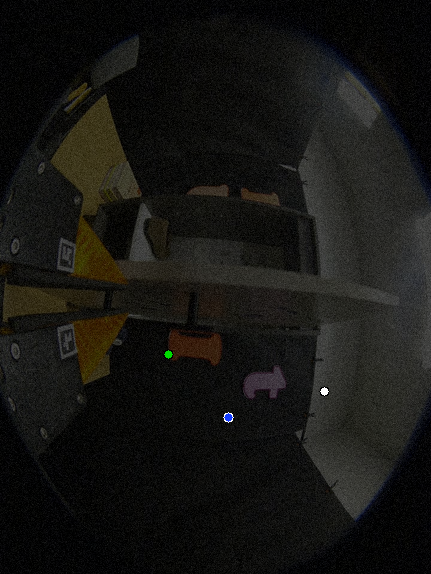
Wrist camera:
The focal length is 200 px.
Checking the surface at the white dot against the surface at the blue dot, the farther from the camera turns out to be the surface at the white dot.
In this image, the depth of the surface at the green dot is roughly 88 centimetres.
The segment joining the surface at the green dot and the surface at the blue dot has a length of 47 centimetres.
